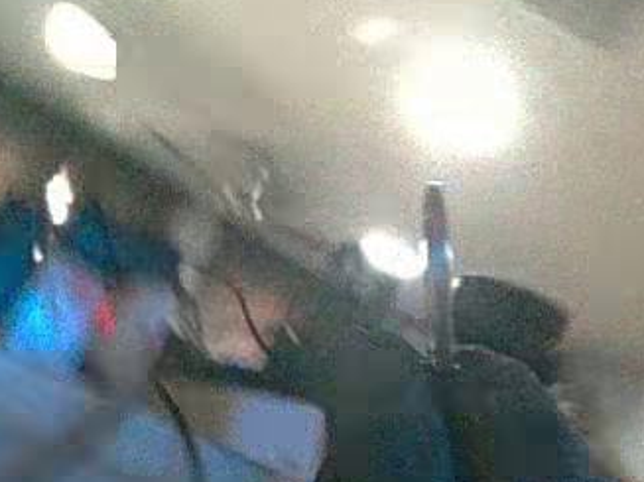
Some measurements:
Which sits further from the lens, point (404,420) or point (69,449)?
Point (69,449) is deeper.
please estimate depth for point (469,366)
Somewhere near 85 millimetres.
Depth reading at point (424,386)?
I'd estimate 83 millimetres.
i need the depth for point (513,435)
Depth: 72 millimetres.
What's the distance between point (424,386) and point (469,366)?
My estimate is 6 millimetres.
